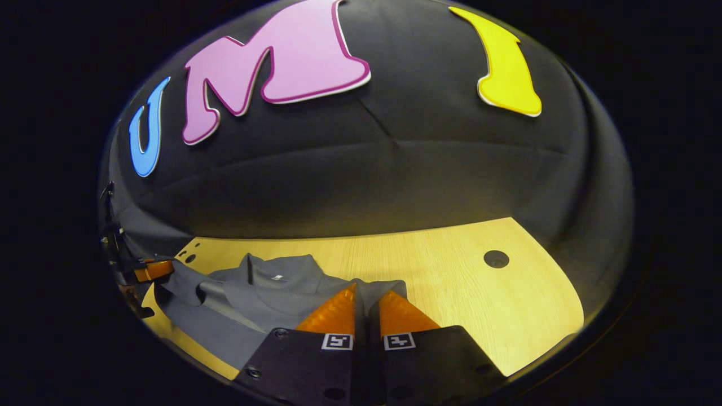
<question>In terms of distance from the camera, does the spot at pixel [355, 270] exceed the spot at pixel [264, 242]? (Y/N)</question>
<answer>N.</answer>
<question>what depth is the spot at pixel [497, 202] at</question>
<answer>12.6 in.</answer>
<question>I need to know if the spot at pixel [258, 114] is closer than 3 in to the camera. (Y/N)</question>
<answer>N.</answer>
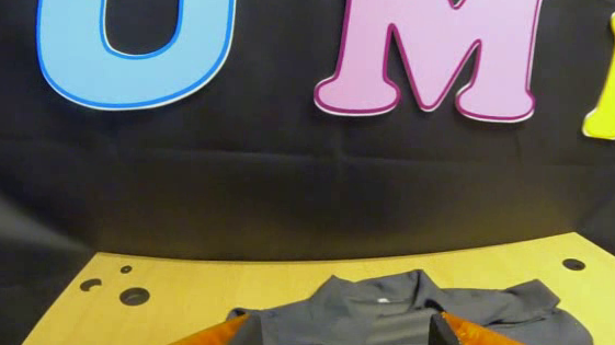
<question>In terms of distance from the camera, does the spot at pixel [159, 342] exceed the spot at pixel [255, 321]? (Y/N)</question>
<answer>Y.</answer>
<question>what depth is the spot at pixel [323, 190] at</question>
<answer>20.7 in.</answer>
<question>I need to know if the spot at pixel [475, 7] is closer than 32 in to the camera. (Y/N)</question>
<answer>Y.</answer>
